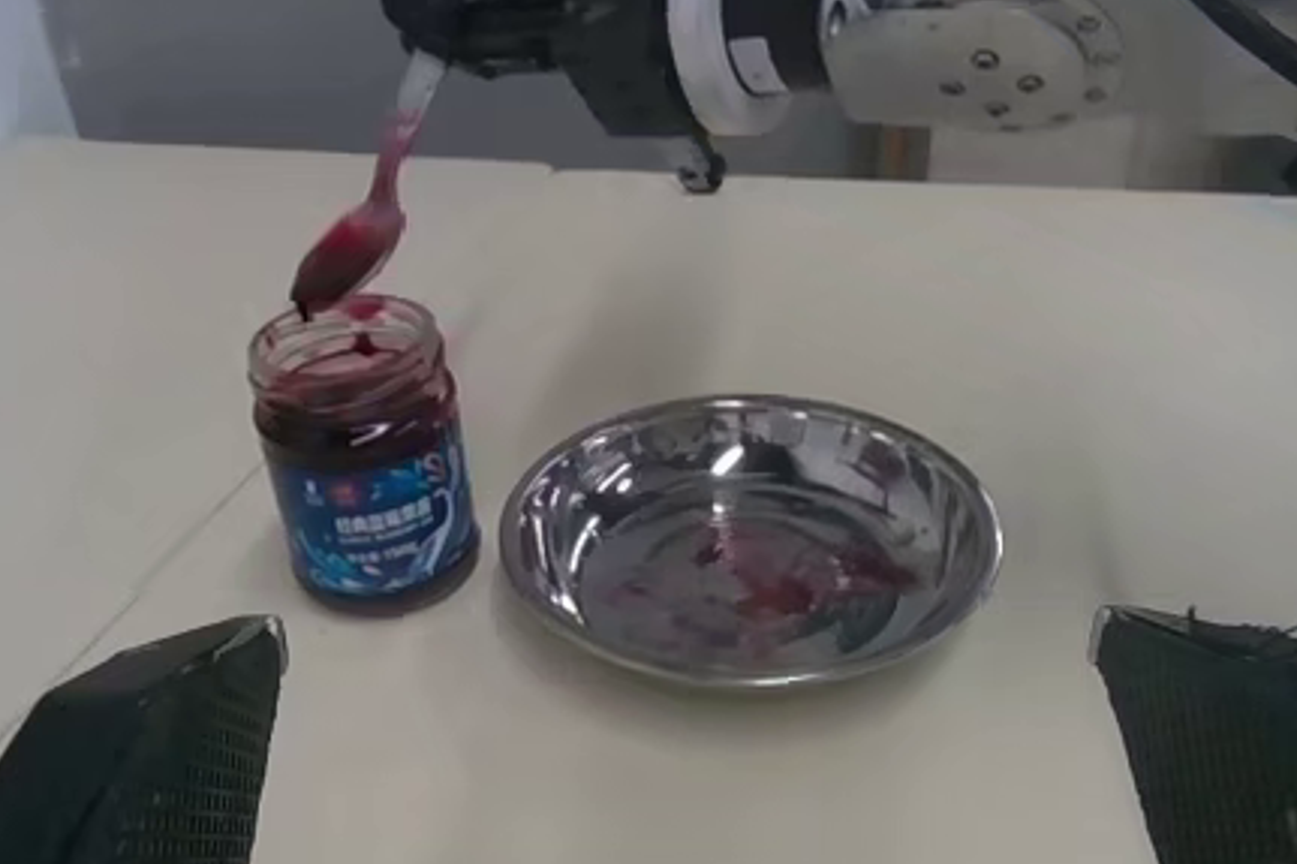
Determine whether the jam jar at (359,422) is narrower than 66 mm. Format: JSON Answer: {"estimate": true}
